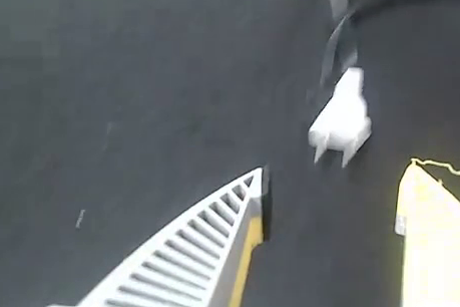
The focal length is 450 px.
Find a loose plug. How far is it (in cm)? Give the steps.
Position in the image: (342, 121)
Edges: (324, 107), (370, 135)
Apparent span = sqrt((370 - 324)^2 + (135 - 107)^2) = 54 px
True span: about 2.5 cm
Depth = focal length * true span / apparent span = 450 * 2.5 / 54 = 20.8 cm
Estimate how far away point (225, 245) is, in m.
0.096
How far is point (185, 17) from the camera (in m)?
0.250
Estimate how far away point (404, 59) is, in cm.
23.2
